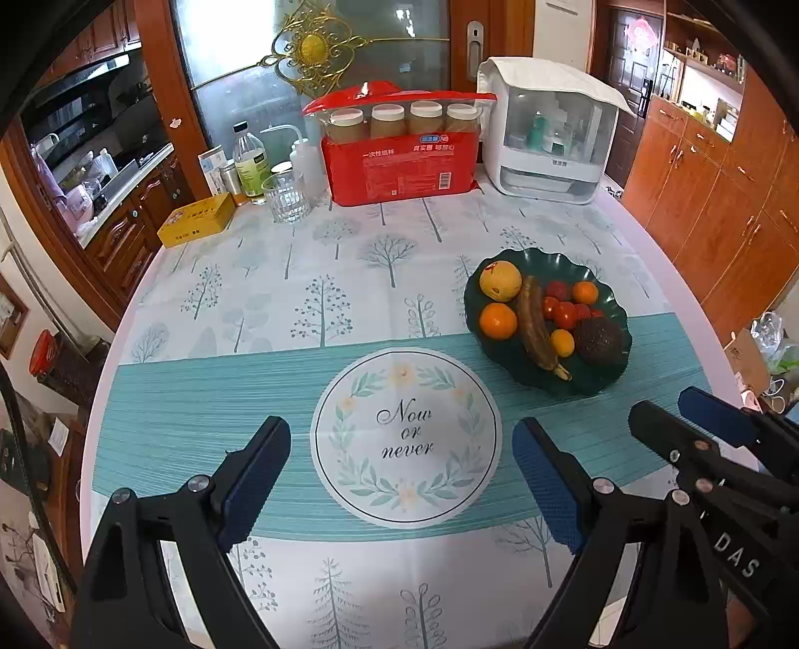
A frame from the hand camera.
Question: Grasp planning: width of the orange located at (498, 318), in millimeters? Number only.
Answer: 45

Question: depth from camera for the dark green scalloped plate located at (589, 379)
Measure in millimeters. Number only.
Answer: 311

